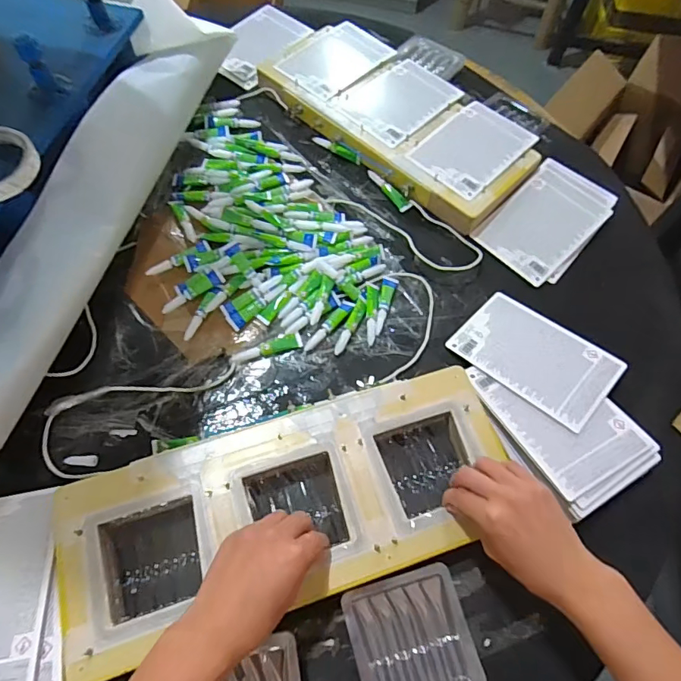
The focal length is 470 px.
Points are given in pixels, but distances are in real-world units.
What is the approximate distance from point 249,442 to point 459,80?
26.86 inches

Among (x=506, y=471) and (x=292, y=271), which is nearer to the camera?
(x=506, y=471)

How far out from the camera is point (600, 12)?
6.703ft

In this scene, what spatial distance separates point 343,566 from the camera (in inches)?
16.82

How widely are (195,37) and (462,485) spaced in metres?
0.66

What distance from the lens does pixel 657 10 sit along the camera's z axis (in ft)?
5.83

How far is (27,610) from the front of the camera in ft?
1.33

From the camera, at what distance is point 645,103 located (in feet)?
4.67

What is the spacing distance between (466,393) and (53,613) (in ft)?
1.41

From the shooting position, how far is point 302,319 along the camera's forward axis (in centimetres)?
56.4

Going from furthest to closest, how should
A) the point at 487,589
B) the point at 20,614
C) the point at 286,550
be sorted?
the point at 487,589, the point at 20,614, the point at 286,550

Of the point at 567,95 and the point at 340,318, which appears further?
the point at 567,95

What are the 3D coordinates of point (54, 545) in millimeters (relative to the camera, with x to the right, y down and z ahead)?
(-259, 186, 427)

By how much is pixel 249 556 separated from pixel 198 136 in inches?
23.25

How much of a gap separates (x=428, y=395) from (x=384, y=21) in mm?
2229

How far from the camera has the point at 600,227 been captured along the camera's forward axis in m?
0.64

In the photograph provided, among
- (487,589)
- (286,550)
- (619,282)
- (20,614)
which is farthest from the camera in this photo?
(619,282)

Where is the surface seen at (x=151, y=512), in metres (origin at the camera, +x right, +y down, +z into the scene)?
(-0.178, 0.161, 0.443)

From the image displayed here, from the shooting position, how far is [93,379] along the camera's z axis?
0.53m

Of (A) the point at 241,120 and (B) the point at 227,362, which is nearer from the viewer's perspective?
(B) the point at 227,362

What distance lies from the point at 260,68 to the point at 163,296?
414 millimetres

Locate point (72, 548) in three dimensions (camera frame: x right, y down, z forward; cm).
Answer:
(-24.1, 18.7, 42.3)

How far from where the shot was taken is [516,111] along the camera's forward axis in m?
0.75
